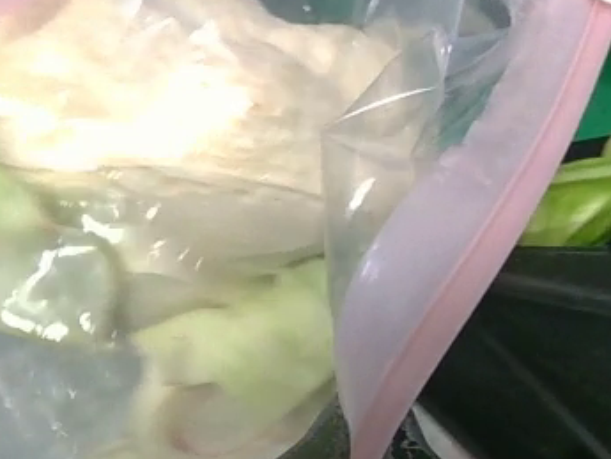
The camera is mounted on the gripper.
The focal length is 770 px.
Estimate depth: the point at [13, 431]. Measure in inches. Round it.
15 inches.
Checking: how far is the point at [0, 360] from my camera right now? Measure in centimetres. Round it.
About 38 centimetres from the camera.
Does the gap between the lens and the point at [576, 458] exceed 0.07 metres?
Yep
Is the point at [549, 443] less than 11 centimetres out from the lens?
Nope
